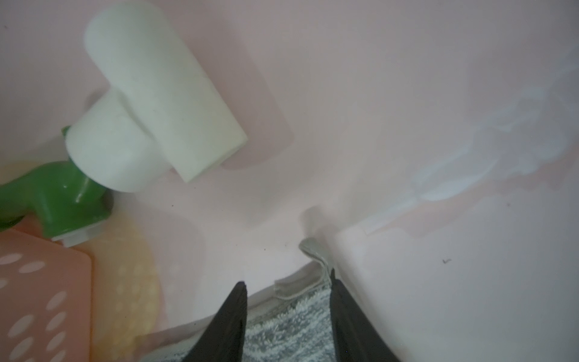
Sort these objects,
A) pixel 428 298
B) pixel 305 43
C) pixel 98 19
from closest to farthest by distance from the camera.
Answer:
pixel 98 19 → pixel 305 43 → pixel 428 298

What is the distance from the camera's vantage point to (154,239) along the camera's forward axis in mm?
133

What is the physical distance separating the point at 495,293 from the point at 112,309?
25.2 centimetres

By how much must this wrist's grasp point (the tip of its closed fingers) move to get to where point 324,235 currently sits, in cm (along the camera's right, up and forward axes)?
(2.2, 1.9, 2.5)

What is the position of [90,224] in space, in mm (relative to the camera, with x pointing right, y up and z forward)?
(-110, -24, 113)

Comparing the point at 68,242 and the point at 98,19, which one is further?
the point at 68,242

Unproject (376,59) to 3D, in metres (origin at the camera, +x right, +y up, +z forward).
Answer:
(0.044, 0.055, 0.100)

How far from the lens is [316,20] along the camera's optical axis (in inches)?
3.91

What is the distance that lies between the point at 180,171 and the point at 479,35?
0.483 feet

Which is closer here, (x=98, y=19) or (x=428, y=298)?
(x=98, y=19)

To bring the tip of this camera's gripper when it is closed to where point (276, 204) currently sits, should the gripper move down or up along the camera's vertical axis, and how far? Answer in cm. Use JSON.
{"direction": "up", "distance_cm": 3.6}

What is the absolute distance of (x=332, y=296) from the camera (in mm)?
91

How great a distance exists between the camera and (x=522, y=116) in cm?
9.8

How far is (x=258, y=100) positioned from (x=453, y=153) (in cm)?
10.5

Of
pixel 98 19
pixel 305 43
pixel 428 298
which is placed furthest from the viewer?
pixel 428 298

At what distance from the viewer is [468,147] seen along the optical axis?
103 mm

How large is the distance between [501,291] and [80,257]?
0.852 feet

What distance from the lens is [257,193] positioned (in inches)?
4.71

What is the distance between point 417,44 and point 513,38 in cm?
4.2

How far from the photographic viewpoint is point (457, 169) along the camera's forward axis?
0.348ft

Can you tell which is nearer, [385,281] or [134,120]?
[134,120]

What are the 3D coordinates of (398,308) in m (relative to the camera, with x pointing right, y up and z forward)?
(0.069, -0.075, 0.125)

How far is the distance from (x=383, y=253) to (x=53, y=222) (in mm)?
182

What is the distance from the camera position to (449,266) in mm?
117

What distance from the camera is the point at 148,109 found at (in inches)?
3.01

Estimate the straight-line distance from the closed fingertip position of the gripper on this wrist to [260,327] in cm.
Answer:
6.3

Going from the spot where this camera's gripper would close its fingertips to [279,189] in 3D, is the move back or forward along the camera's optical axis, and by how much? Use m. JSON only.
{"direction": "forward", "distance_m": 0.023}
